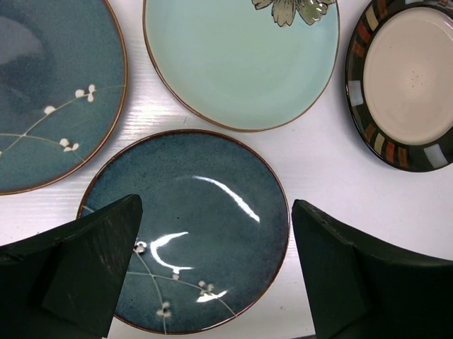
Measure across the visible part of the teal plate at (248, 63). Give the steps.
True span ≈ 18.3 cm
Edge pixels: (153, 65), (333, 65)
Span in pixels = 333 − 153 = 180 px
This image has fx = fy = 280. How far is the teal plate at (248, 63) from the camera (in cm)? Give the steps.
Depth = focal length × true span ÷ span in pixels = 280 × 18.3 ÷ 180 = 28.5 cm
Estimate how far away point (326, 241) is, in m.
0.10
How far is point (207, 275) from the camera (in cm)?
30.1
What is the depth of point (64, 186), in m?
0.26
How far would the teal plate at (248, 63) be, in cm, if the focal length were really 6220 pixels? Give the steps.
Depth = focal length × true span ÷ span in pixels = 6220 × 18.3 ÷ 180 = 632.4 cm
